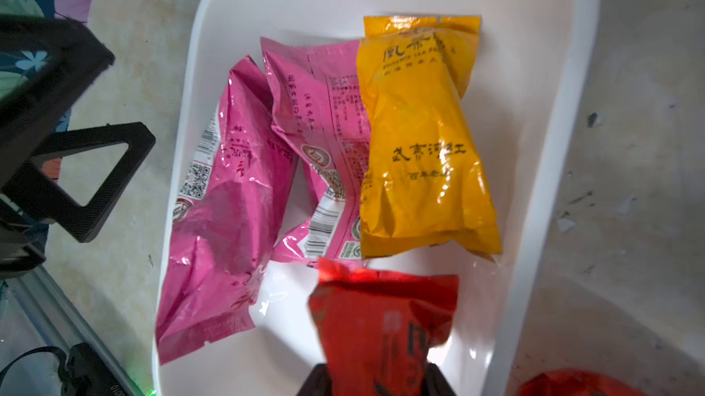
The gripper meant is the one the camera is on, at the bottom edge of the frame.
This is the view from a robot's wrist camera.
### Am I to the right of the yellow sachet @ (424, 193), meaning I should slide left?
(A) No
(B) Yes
(A)

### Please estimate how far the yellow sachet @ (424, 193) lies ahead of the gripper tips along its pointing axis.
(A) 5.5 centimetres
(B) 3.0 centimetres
(B)

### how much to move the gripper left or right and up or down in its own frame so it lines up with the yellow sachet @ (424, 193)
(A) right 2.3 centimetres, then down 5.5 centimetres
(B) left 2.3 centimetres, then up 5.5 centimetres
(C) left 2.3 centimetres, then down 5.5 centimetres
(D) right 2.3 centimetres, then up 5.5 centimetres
(D)

